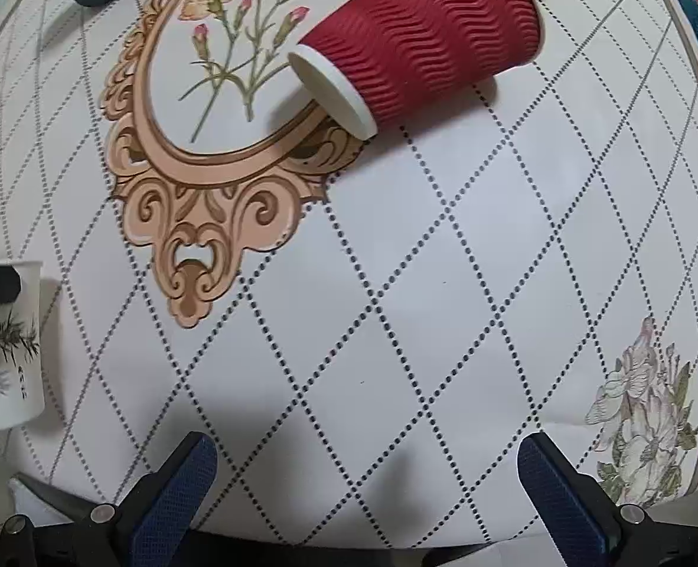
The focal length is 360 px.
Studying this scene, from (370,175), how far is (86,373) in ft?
0.71

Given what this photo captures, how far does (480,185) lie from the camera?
0.19 metres

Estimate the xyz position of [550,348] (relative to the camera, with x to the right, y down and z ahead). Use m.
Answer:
(0.118, 0.035, 0.188)

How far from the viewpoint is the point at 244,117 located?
0.641ft

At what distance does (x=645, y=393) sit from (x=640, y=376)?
0.02 m

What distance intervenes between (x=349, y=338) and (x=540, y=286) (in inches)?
4.47

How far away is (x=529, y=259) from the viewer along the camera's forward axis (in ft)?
0.62

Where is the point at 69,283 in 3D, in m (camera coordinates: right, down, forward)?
(-0.188, -0.007, 0.192)

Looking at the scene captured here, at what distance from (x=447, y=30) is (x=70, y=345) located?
279mm

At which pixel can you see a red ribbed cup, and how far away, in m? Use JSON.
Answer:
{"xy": [417, 36], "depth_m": 0.129}

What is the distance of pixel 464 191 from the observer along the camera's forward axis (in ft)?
0.63

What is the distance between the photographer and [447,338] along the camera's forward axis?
189mm

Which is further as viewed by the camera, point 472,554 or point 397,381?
point 472,554

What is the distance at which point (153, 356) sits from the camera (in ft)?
0.62

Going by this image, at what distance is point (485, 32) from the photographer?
0.13 metres

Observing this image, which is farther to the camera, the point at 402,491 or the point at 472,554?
the point at 472,554

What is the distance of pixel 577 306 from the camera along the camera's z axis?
0.621 feet

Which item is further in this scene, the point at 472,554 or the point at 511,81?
the point at 472,554
